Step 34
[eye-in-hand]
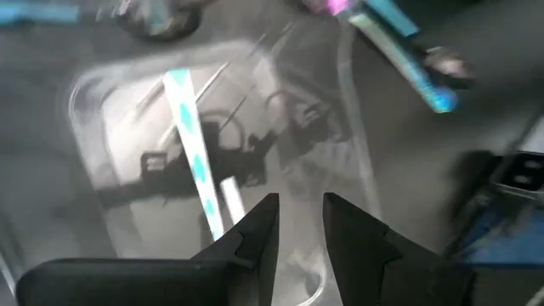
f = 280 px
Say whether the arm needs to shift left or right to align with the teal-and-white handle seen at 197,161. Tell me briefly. Left for the teal-and-white handle seen at 197,161.
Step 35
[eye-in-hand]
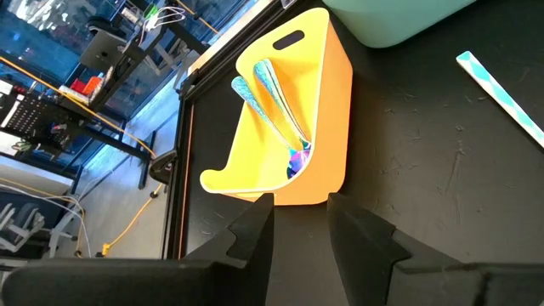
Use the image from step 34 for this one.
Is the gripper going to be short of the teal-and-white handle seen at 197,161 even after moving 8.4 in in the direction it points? No.
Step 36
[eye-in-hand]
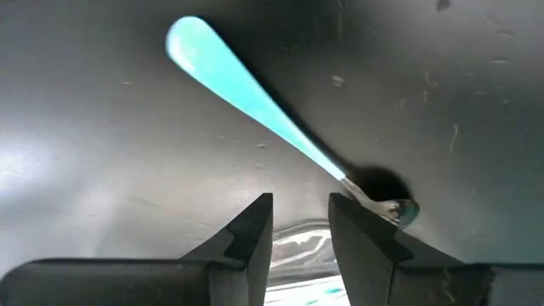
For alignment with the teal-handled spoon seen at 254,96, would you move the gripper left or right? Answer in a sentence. Pretty sure it's left.
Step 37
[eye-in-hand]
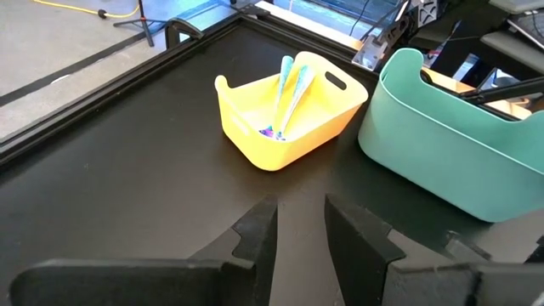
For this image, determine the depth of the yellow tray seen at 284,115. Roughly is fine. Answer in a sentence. The camera is 17 in from the yellow tray seen at 284,115.
